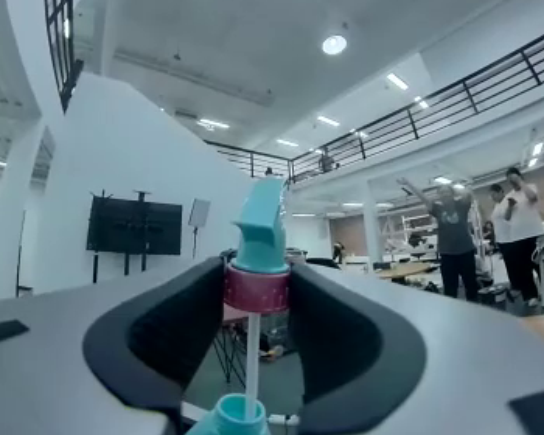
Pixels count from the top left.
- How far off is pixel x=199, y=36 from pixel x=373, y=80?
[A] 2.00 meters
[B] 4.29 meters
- [B]
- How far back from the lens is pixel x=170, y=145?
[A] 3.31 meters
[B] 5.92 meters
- [A]
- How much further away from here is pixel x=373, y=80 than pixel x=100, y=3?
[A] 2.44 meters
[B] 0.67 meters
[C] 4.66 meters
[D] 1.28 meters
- [A]
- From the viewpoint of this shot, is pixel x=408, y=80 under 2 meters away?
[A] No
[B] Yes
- [A]
